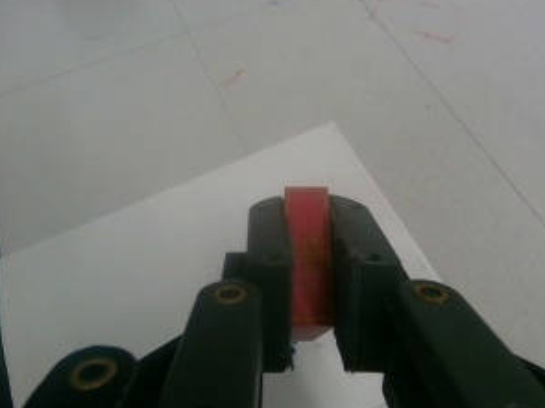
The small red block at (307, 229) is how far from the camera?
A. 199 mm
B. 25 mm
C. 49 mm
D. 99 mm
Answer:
D. 99 mm
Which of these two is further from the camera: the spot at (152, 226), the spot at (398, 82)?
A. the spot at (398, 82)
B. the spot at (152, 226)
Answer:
A. the spot at (398, 82)
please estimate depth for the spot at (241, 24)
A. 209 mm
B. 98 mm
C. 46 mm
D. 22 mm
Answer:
A. 209 mm
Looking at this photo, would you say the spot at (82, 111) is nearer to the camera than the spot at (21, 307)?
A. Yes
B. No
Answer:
B. No
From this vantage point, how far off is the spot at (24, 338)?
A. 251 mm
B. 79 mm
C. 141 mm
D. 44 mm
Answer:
C. 141 mm
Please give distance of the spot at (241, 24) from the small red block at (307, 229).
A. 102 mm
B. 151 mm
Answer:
B. 151 mm
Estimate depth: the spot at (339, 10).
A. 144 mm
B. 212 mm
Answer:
B. 212 mm
